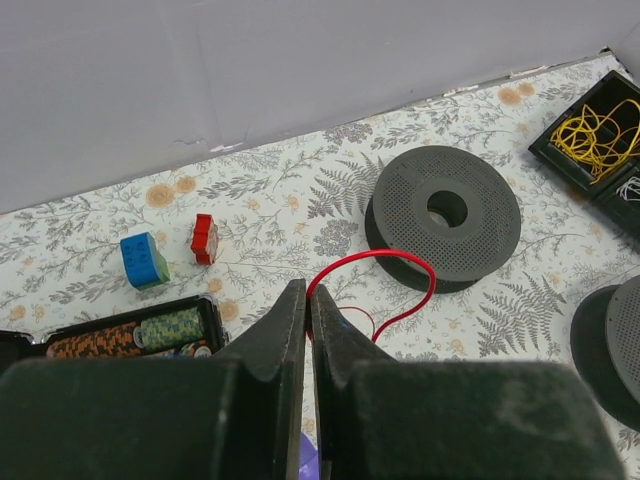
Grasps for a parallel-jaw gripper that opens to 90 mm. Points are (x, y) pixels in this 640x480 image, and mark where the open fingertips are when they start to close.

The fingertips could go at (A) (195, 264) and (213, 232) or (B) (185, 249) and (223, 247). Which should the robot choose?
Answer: B

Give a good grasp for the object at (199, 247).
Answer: [[187, 239], [225, 242]]

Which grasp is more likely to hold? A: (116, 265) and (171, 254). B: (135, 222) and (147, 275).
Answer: A

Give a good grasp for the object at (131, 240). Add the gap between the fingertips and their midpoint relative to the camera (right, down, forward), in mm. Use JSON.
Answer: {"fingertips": [[123, 270], [167, 257]], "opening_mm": 54, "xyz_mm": [-206, 25, 484]}

